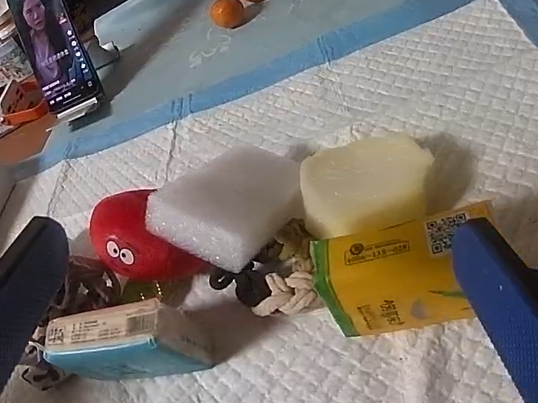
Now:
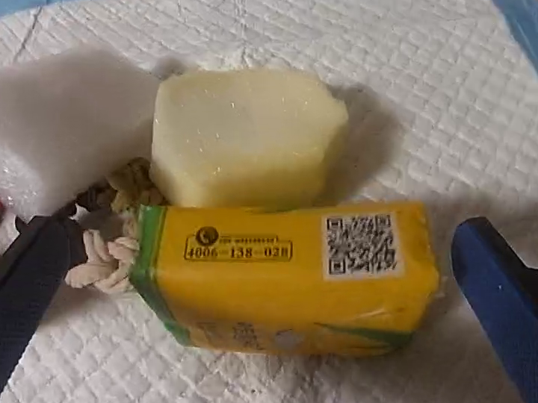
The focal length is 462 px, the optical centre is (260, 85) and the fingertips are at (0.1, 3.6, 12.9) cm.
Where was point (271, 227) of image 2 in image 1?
[394, 235]
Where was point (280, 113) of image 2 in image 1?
[387, 166]
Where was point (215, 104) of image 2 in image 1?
[341, 170]
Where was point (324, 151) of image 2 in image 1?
[422, 185]
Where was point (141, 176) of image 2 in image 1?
[300, 230]
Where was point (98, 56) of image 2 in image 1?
[250, 153]
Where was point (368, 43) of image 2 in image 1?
[441, 100]
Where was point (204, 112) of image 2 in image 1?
[335, 177]
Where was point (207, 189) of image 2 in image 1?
[348, 226]
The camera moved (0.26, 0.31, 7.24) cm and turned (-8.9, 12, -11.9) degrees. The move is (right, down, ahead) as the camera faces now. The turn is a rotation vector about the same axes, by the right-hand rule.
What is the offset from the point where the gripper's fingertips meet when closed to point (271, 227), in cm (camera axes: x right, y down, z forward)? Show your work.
Match in image 1: (394, 235)
Lens distortion: too large to triangulate
Estimated depth: about 10.5 cm
Right of the camera = (x - centre x) * depth / focal length = (271 - 260) * 10.5 / 462 = 0.2 cm
Down from the camera = (y - centre y) * depth / focal length = (227 - 85) * 10.5 / 462 = 3.2 cm
Offset = (right, down, depth) - fingertips = (0.2, 3.2, 10.5) - (0.1, 3.6, 12.9) = (0.1, -0.4, -2.4) cm
If I closed now, would that point be between the fingertips? yes
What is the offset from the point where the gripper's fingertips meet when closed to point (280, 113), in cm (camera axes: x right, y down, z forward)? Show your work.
Match in image 1: (387, 166)
Lens distortion: small
Without the rotation = (387, 166) rotated by (8.9, -12, 11.9) degrees = (275, 106)
Shift in y = 106 - 113 = -7 px, too small to triangulate
Estimated depth: about 15.9 cm
Right of the camera = (x - centre x) * depth / focal length = (280 - 260) * 15.9 / 462 = 0.7 cm
Down from the camera = (y - centre y) * depth / focal length = (113 - 85) * 15.9 / 462 = 1.0 cm
Offset = (right, down, depth) - fingertips = (0.7, 1.0, 15.9) - (0.1, 3.6, 12.9) = (0.6, -2.6, 3.0) cm
If I closed now, would that point be between the fingertips? no
